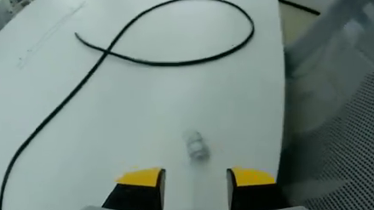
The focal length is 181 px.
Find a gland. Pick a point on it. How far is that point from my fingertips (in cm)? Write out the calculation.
Where the fingertips would meet: at (200, 173), depth ≈ 11.6 cm
Gland: at (194, 147), depth ≈ 20.6 cm
Forward = object depth - fingertip depth = 20.6 - 11.6 = 9.0 cm
Right of the fingertips ≈ -0.4 cm
Down from the fingertips ≈ 1.0 cm
Total distance = √(forward² + right² + down²) = √(9.0² + (-0.4)² + 1.0²) = 9.1 cm
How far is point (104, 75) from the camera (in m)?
0.278
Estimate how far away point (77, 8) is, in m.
0.445
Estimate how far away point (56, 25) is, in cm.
39.3
